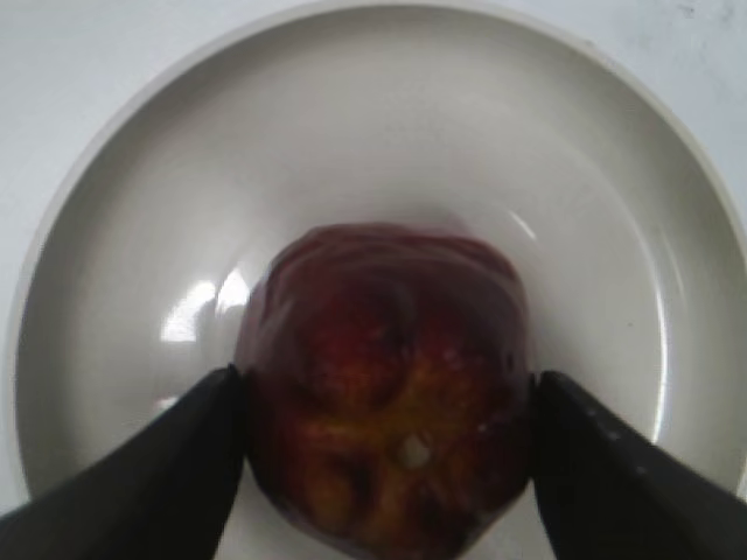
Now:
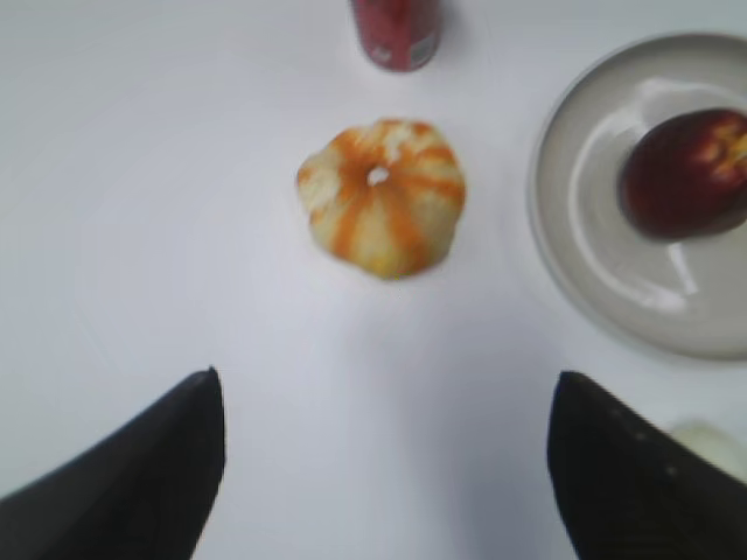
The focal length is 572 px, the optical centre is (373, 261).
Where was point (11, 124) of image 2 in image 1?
out of view
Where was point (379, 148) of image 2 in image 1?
out of view
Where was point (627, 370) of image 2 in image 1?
out of view
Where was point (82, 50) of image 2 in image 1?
out of view
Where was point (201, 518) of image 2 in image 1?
on the gripper
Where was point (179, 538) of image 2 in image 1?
on the gripper
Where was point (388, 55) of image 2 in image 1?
out of view
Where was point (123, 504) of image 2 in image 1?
on the gripper
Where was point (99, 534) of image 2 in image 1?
on the gripper
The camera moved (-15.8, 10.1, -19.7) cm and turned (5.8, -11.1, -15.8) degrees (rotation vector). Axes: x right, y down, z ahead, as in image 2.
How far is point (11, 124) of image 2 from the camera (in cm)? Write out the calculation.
Same point in image 1: out of view, so can't triangulate
Depth by eye: about 37.7 cm
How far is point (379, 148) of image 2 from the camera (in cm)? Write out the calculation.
Same point in image 1: out of view, so can't triangulate
Depth by eye: about 35.0 cm
